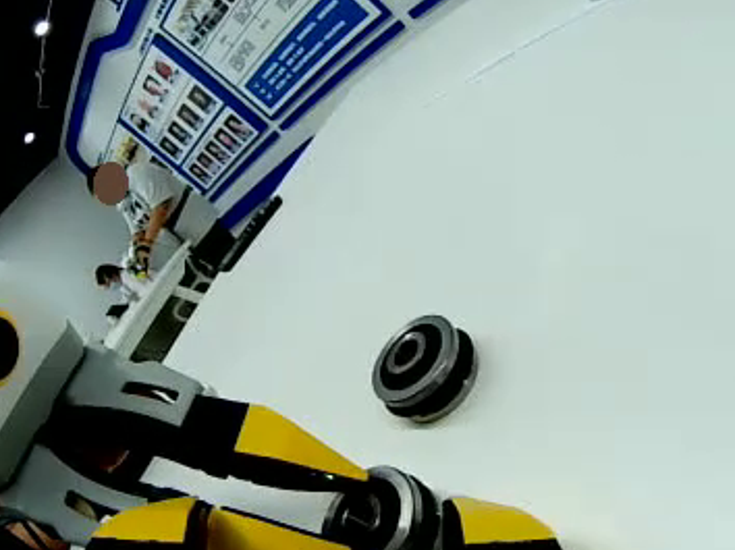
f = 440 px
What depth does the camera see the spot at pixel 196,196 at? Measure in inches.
91.6 inches
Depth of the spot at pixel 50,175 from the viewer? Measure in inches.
149.8 inches
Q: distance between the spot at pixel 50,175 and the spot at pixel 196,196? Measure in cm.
294.4 centimeters
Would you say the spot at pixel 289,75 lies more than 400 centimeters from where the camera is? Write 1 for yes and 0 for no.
0
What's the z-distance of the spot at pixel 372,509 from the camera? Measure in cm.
12.7 centimeters
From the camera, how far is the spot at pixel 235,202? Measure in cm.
358.3 centimeters
